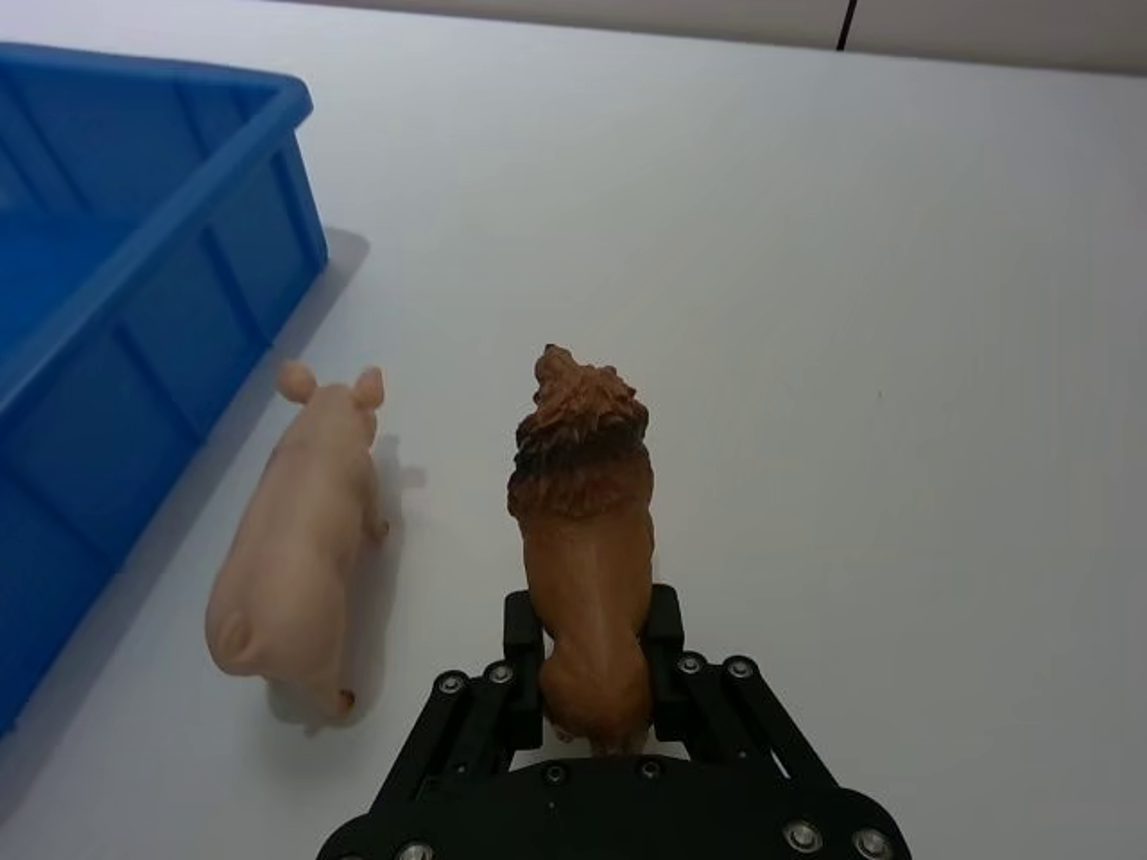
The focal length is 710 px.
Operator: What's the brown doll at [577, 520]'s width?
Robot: The brown doll at [577, 520]: about 3 cm.
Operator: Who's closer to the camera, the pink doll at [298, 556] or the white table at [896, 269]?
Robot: It's the pink doll.
